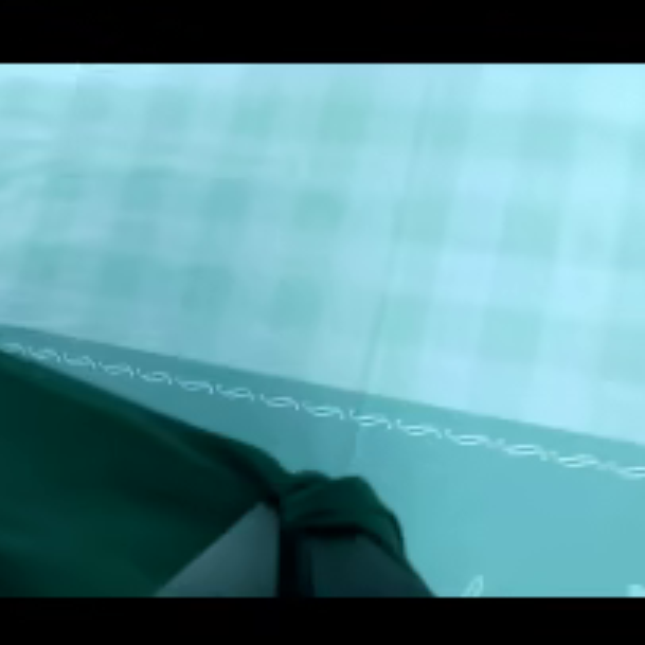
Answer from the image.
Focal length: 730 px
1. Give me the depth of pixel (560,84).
22.1 in.
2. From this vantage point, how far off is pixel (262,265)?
22.7 in.
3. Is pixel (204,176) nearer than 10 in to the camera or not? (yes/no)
No.
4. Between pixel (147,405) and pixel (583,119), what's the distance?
15.3 in.
